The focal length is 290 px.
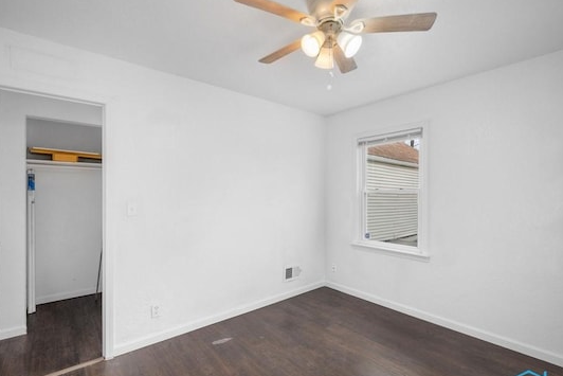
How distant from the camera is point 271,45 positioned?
2278 mm

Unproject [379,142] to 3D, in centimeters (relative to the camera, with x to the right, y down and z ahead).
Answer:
(126, -58, 372)

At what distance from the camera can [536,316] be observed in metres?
2.46

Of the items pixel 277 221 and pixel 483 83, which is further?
pixel 277 221

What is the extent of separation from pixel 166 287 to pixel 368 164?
112 inches

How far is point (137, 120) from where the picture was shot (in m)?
2.62

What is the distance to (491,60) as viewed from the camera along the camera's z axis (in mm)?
2565

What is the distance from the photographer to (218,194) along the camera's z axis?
3167 millimetres

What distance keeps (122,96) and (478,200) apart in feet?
11.4

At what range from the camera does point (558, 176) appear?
2387 mm

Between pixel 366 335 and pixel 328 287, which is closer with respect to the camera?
pixel 366 335

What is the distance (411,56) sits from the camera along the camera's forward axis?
97.2 inches

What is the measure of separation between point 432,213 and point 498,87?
1348mm

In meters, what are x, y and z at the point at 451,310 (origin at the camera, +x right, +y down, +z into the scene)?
(1.77, 1.28, 2.96)

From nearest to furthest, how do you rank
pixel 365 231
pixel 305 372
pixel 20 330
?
pixel 305 372, pixel 20 330, pixel 365 231

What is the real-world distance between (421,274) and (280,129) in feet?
7.94

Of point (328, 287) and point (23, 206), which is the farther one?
point (328, 287)

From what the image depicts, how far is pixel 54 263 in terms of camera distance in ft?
12.0

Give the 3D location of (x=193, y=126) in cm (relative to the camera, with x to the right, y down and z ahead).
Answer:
(-91, -63, 298)

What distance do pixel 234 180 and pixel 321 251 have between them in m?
1.81

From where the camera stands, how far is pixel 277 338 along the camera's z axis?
278cm

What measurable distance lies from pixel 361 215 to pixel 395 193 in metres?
0.54

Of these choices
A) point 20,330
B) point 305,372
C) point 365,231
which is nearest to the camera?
point 305,372
